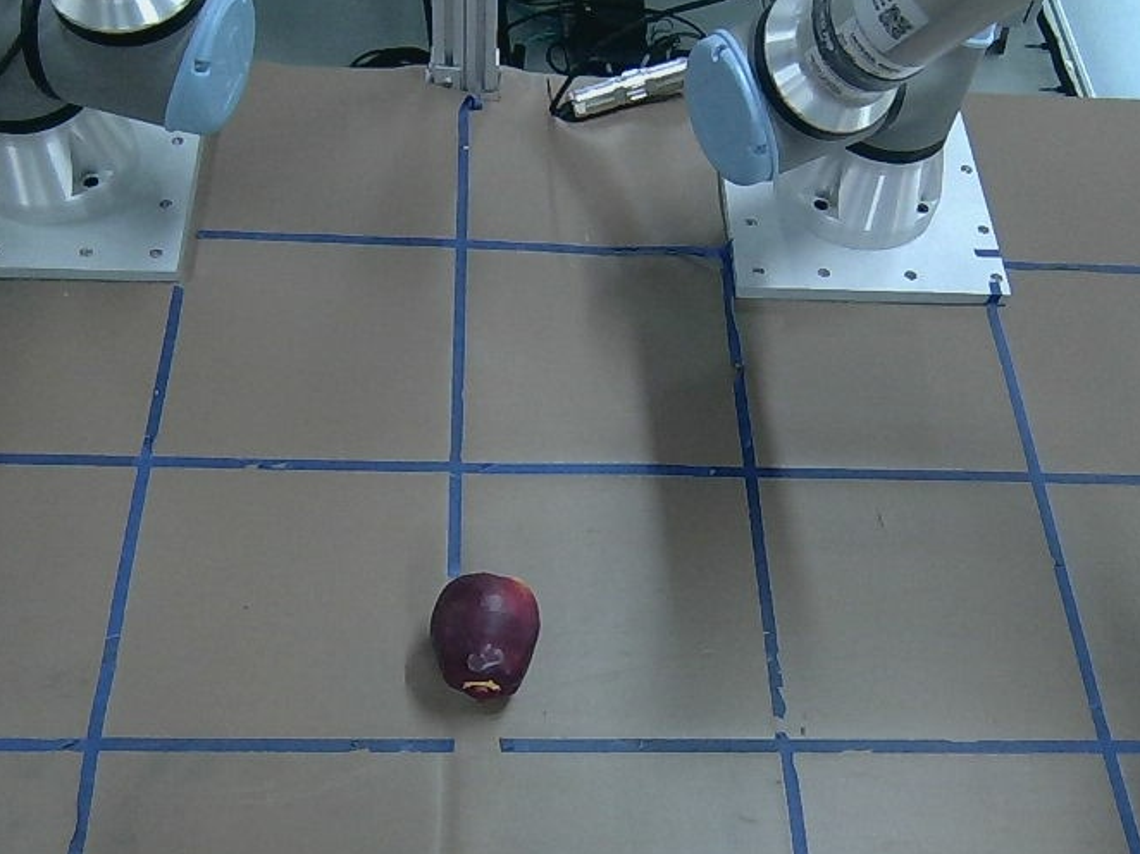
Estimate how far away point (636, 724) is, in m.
0.866
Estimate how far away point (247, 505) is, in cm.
94.6
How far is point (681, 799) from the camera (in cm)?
84.1
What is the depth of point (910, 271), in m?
1.089
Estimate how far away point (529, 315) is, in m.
1.054
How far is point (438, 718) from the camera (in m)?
0.860
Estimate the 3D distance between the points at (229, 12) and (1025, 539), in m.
0.736
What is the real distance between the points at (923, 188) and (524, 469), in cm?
45.4
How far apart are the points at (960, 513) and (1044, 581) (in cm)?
8.4
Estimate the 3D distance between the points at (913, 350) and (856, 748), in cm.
38.3
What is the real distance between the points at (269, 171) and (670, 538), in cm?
53.5
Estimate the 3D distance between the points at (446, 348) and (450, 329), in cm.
1.8
